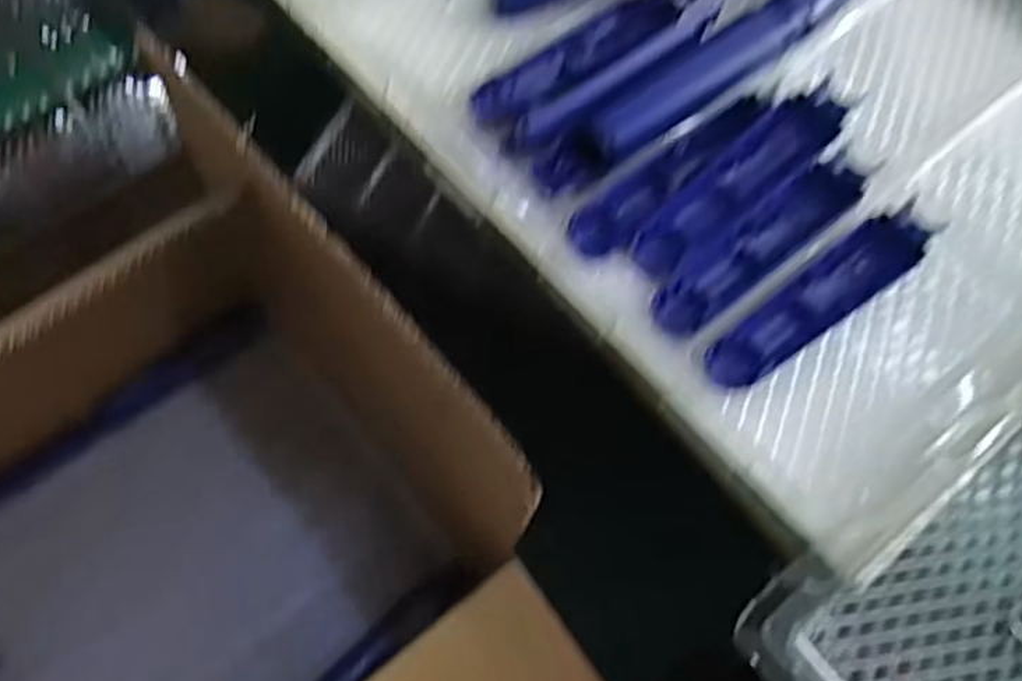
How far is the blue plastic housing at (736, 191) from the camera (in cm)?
48.6
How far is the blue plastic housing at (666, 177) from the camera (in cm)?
48.6
